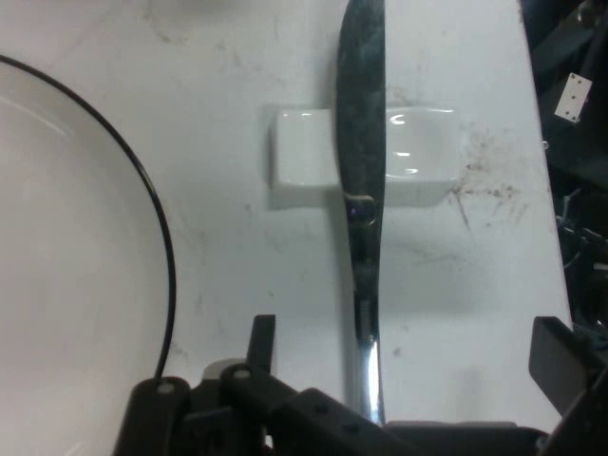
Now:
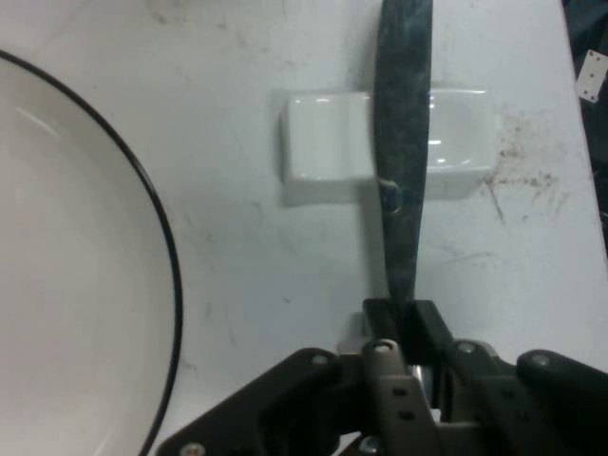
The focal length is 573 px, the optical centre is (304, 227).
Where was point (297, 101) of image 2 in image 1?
[285, 114]
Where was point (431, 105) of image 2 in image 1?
[400, 122]
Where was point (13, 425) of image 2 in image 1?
[19, 399]
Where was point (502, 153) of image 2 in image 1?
[468, 166]
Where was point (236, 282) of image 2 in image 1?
[225, 276]
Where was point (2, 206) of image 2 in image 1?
[16, 202]
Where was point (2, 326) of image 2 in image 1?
[12, 309]
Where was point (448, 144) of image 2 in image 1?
[418, 157]
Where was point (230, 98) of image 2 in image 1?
[225, 110]
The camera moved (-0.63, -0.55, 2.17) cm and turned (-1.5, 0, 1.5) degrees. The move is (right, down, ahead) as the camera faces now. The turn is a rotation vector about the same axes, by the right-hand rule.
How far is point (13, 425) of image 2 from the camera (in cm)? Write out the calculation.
Same point in image 1: (19, 399)
Lens distortion: small
Corrected for the turn = (19, 399) rotated by (1.5, 0, -1.5) degrees = (26, 390)
Parallax in y = 390 - 425 = -35 px
Pixels from centre = 390 - 227 = 163 px
Depth = (focal length * move down - pixels from centre * move ahead) / parallax = (573 * (-0.55) - 163 * 2.17) / (-35) = (-315.15 - 353.71) / (-35) = -668.86 / (-35) = 19.1 cm
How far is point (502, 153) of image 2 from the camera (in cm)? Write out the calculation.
Same point in image 1: (468, 166)
Lens distortion: small
Corrected for the turn = (468, 166) rotated by (1.5, 0, -1.5) degrees = (467, 146)
Parallax in x = 467 - 502 = -35 px
Pixels from centre = 467 - 304 = 163 px
Depth = (focal length * move right - pixels from centre * move ahead) / parallax = (573 * (-0.63) - 163 * 2.17) / (-35) = (-360.99 - 353.71) / (-35) = -714.7 / (-35) = 20.4 cm
